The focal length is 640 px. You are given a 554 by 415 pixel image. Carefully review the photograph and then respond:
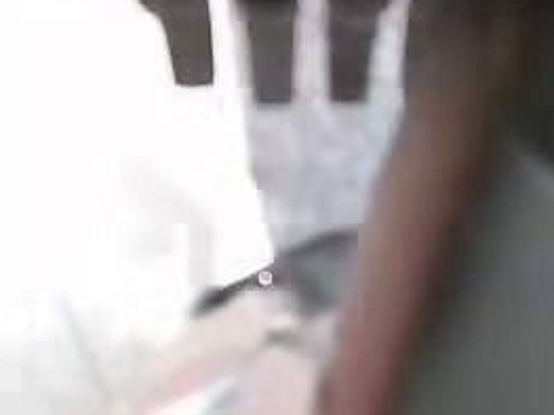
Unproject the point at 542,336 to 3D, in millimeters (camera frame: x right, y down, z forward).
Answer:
(25, 12, 60)

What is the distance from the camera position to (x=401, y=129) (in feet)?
0.220

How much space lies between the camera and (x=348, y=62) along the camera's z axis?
7.47 inches

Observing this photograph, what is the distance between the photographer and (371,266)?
72 mm

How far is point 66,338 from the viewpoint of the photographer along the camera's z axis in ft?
2.386

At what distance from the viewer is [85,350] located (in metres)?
0.729

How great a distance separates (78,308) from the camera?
726 mm

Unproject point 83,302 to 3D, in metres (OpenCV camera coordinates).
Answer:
(-0.209, 0.101, 0.726)

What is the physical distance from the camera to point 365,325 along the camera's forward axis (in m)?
0.074

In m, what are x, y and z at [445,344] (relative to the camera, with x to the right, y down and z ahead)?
(0.017, 0.013, 0.063)

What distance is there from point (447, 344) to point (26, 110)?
0.729 meters

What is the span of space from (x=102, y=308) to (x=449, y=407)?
69.6cm

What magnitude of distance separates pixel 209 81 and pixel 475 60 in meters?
0.133

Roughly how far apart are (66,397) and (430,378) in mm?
728

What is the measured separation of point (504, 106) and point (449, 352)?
0.086 ft

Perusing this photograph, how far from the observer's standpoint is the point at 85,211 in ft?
2.372

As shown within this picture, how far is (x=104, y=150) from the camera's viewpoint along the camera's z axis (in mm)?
720
